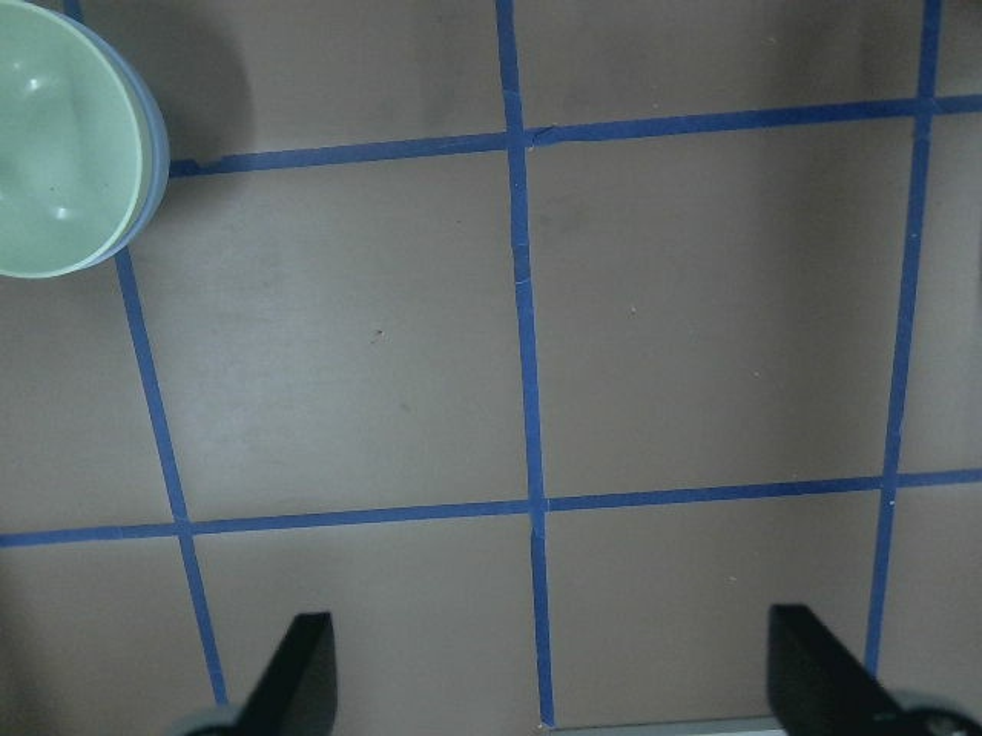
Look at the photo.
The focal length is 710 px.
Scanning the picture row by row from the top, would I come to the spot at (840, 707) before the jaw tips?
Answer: No.
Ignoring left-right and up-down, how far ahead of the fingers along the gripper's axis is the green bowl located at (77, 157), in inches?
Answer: Roughly 10.9 in.
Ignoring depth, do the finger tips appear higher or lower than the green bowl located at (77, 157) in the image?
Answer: Lower.
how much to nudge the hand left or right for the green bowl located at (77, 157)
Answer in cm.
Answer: Left by 25.8 cm.
